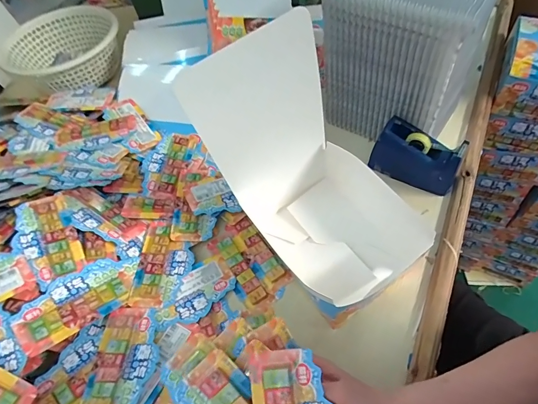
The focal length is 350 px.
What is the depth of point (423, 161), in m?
0.546
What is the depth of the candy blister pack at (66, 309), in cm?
48.7
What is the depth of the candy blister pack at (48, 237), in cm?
51.2
